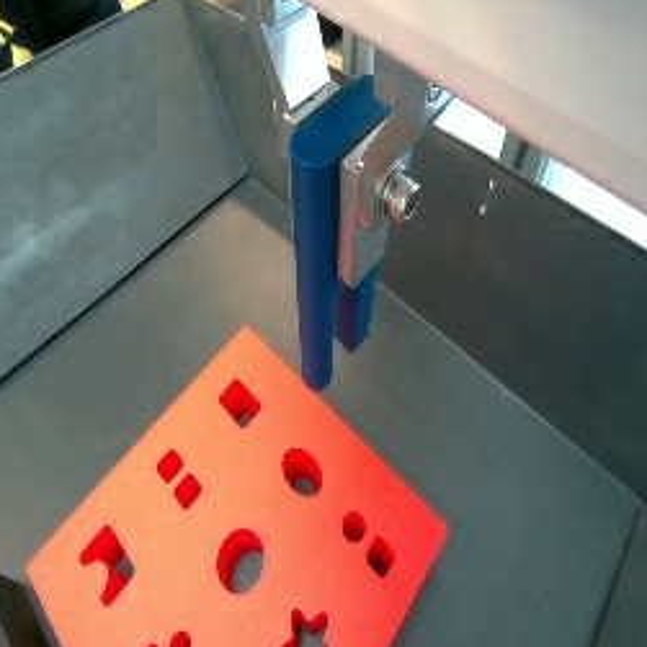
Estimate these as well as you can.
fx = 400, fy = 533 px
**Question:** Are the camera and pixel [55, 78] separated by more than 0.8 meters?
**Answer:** no

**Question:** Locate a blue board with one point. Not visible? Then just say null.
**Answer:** null

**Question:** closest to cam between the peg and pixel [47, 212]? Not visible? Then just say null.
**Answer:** the peg

